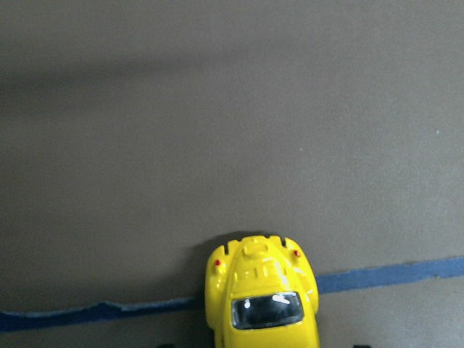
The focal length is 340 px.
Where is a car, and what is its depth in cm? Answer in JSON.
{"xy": [262, 295], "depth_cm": 12.4}
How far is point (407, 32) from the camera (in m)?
0.15
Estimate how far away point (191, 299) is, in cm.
15.4
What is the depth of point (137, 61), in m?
0.14
